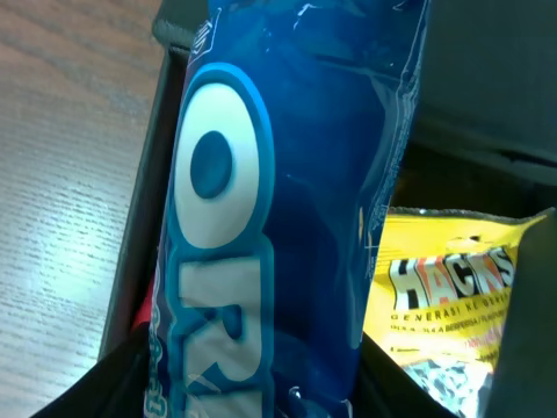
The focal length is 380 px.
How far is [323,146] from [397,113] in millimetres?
15

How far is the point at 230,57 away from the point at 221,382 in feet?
0.18

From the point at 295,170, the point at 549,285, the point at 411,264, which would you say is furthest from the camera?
the point at 549,285

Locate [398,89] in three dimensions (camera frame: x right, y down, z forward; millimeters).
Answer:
(20, -20, 66)

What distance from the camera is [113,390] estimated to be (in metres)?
0.06

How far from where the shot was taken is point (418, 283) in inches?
6.64

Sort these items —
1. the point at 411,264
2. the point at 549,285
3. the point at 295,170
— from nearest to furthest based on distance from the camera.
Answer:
the point at 295,170 → the point at 411,264 → the point at 549,285

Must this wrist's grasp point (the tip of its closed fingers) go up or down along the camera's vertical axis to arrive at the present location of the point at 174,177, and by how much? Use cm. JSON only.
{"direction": "up", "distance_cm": 4.0}

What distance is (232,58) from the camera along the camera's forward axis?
6.4 cm

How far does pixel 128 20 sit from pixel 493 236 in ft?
0.66

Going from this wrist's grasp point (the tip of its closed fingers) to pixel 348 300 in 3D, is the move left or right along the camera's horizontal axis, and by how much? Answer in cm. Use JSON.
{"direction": "right", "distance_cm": 2.2}

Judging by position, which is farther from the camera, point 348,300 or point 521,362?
point 521,362

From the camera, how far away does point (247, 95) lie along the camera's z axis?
0.06 m

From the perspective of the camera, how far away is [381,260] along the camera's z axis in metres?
0.16

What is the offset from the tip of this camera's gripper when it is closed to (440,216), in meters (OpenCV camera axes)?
(0.078, -0.031, 0.072)

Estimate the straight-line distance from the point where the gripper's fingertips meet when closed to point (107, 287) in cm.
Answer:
13.8

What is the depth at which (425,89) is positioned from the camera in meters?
0.12

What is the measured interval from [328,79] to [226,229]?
3.0cm

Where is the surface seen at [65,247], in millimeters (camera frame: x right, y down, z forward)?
(-116, 21, 195)

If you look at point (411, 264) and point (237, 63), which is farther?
point (411, 264)

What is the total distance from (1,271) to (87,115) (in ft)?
0.33

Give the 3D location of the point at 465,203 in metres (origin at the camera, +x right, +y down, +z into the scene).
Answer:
(0.101, -0.003, 0.215)

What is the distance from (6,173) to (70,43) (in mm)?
74

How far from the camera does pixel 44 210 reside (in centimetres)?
18.9

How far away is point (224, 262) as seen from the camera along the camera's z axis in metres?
0.07

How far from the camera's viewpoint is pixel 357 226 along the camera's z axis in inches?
2.61

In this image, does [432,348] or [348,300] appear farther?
[432,348]
